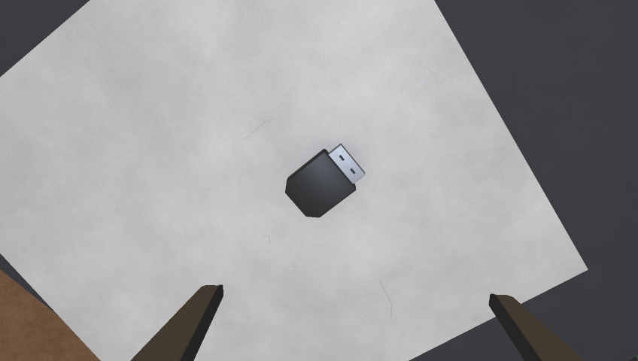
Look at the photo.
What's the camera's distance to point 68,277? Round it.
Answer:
about 0.28 m
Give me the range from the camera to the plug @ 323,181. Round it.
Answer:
about 0.24 m
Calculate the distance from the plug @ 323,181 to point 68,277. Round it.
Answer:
about 0.18 m
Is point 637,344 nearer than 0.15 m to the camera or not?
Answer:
no
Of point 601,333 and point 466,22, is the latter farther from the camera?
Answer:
no
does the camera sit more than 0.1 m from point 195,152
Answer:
yes
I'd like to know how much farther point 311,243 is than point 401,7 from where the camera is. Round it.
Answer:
about 0.04 m
